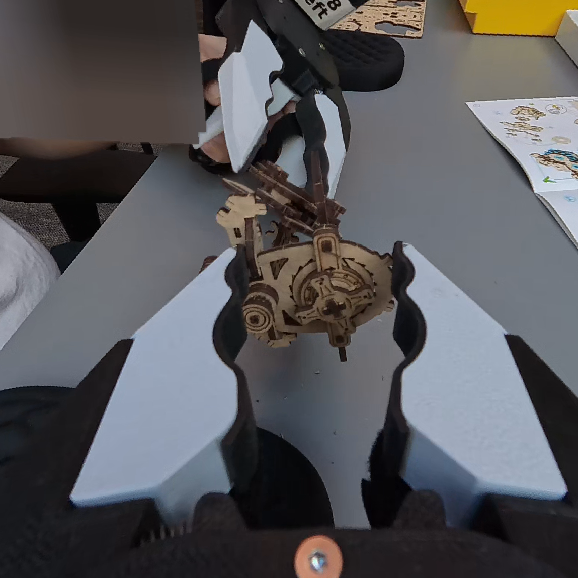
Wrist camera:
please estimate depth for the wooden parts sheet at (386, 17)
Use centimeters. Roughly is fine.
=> around 55 centimeters
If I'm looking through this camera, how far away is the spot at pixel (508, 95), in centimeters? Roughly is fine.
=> around 40 centimeters
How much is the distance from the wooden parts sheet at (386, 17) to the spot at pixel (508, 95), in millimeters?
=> around 257 millimeters
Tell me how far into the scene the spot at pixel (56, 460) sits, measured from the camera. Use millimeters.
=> around 71 millimeters
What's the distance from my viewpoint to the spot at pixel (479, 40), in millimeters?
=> around 494 millimeters
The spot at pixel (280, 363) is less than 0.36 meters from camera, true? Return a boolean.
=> true
